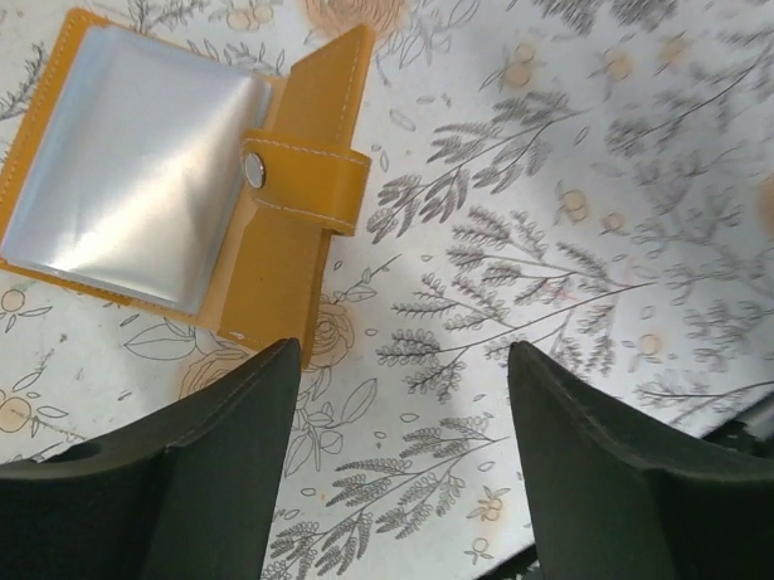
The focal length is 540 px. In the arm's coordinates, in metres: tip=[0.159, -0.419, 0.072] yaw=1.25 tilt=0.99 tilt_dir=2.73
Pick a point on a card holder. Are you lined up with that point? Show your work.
Card holder: pixel (67, 211)
Going straight down, the gripper lands at: (384, 348)
Offset right in the picture ≈ -0.117 m
Offset up in the picture ≈ 0.048 m
Picture right, in the arm's axes = (cos(yaw), sin(yaw)) = (cos(1.25), sin(1.25)) = (0.315, 0.949)
Picture up, in the arm's axes = (-sin(yaw), cos(yaw)) = (-0.949, 0.315)
Move = offset right × picture right + offset up × picture up = -0.117 × (0.315, 0.949) + 0.048 × (-0.949, 0.315) = (-0.082, -0.096) m
New position = tip + move = (0.159, -0.419) + (-0.082, -0.096) = (0.077, -0.515) m
Distance to move = √((-0.082)² + (-0.096)²) = 0.126 m
Lined up (within 0.02 m)? 0.126 ≥ 0.02, so no
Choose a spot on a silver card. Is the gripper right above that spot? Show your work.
Silver card: pixel (122, 211)
Going straight down, the gripper lands at: (384, 348)
Offset right in the picture ≈ -0.098 m
Offset up in the picture ≈ 0.050 m
Picture right, in the arm's axes = (cos(yaw), sin(yaw)) = (cos(1.25), sin(1.25)) = (0.315, 0.949)
Picture up, in the arm's axes = (-sin(yaw), cos(yaw)) = (-0.949, 0.315)
Move = offset right × picture right + offset up × picture up = -0.098 × (0.315, 0.949) + 0.050 × (-0.949, 0.315) = (-0.078, -0.077) m
New position = tip + move = (0.159, -0.419) + (-0.078, -0.077) = (0.081, -0.496) m
Distance to move = √((-0.078)² + (-0.077)²) = 0.110 m
Lined up (within 0.02 m)? 0.110 ≥ 0.02, so no
